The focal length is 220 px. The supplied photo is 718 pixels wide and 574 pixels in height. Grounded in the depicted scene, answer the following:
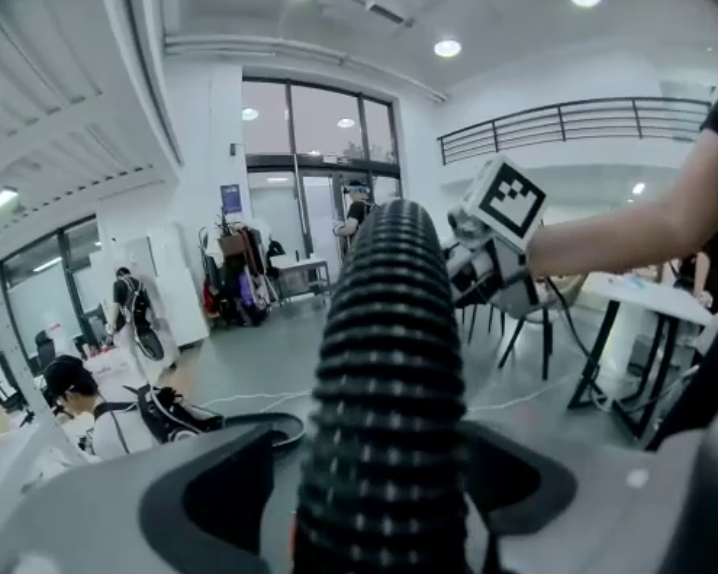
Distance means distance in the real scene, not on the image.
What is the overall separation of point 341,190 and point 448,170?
3254 mm

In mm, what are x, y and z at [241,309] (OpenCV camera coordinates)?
(-1773, 307, 3068)

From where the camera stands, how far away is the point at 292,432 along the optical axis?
1.035m

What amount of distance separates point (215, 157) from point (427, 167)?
498.7cm

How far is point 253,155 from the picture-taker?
364.6 cm

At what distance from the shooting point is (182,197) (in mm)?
2872

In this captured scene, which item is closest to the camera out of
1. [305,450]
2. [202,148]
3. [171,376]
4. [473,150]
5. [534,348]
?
[305,450]

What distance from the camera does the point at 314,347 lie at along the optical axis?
219.3 centimetres

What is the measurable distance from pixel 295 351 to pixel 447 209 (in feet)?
19.628

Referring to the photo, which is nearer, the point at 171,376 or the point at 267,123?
the point at 171,376

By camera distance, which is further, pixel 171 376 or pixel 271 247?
pixel 271 247

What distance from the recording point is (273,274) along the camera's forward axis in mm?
3705

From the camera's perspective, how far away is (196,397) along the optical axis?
144.8 centimetres

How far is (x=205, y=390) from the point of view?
154.8cm

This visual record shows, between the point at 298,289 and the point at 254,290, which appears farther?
the point at 298,289

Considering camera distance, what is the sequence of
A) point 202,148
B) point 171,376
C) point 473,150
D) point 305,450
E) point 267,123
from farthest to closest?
point 473,150, point 267,123, point 202,148, point 171,376, point 305,450

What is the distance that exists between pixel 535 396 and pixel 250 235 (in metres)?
3.962

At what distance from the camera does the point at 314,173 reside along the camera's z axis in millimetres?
4364

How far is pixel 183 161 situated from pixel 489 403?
16.027 feet

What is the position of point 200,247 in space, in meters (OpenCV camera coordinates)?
(-2.406, -0.666, 2.963)

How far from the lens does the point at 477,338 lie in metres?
1.967

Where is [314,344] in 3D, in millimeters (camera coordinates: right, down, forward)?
(-486, 609, 2258)

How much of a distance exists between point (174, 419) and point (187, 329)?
272.2 cm
